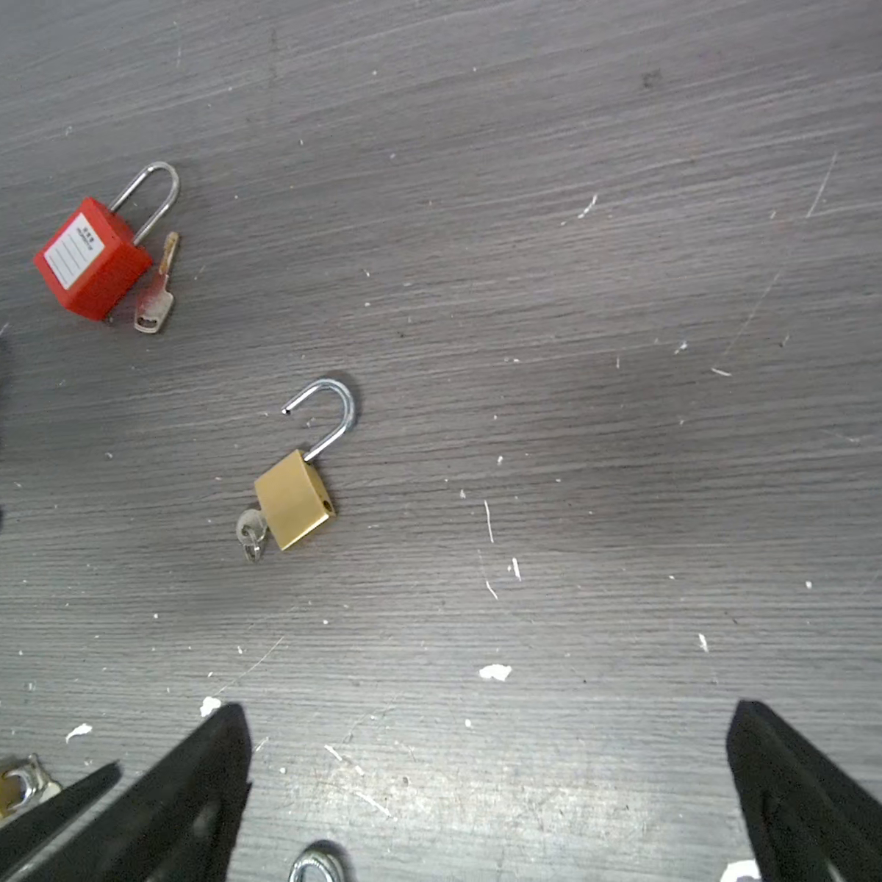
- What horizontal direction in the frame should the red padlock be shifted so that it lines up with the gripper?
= right
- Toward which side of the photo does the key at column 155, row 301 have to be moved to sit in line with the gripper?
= right
